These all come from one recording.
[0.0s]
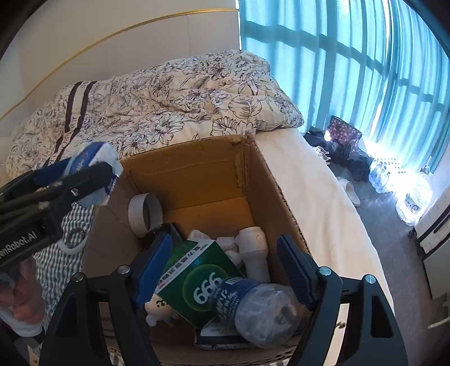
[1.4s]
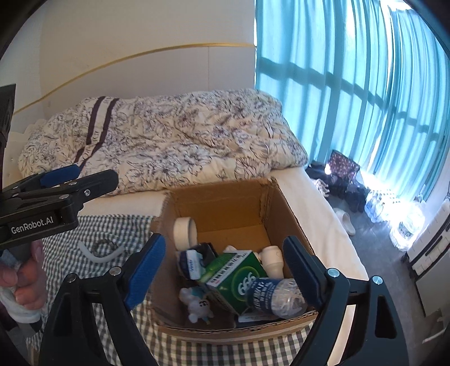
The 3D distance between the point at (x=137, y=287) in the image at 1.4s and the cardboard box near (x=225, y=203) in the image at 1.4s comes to 0.30 m.
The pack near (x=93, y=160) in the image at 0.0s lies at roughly 0.10 m from the camera.
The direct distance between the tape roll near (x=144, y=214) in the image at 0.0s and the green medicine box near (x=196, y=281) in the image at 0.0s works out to 0.15 m.
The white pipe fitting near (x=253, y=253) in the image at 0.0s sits 0.22 m from the camera.
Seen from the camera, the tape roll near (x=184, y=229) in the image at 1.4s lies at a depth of 0.33 m.
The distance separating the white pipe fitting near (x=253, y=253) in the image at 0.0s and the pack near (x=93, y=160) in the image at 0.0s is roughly 0.21 m.
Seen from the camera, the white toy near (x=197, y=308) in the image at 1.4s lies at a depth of 0.24 m.
